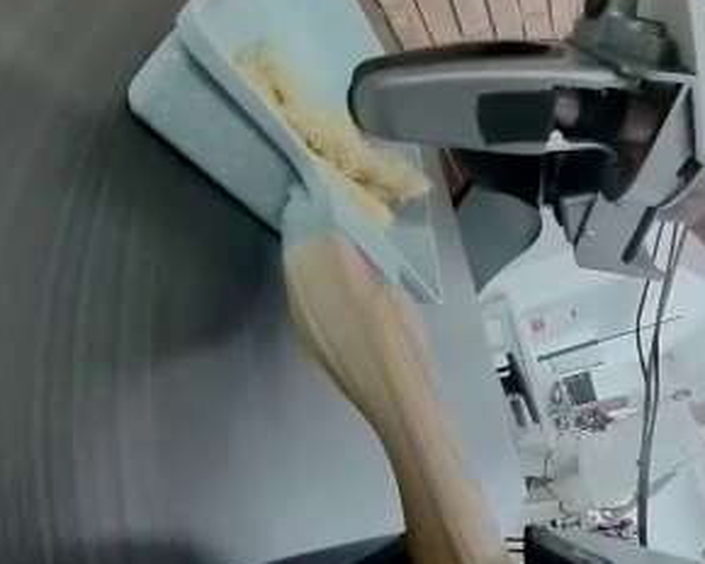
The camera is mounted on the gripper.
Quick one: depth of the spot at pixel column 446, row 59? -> 5.3 in.
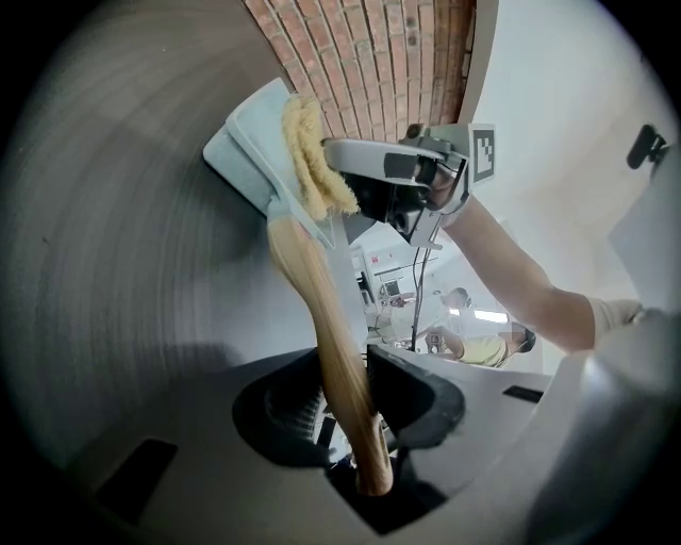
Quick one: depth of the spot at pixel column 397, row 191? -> 6.7 in.
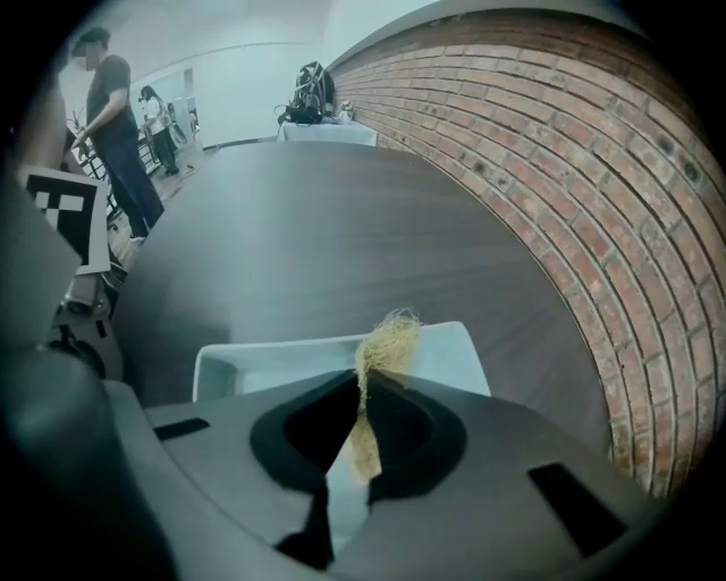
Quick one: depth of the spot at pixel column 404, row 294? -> 7.2 in.
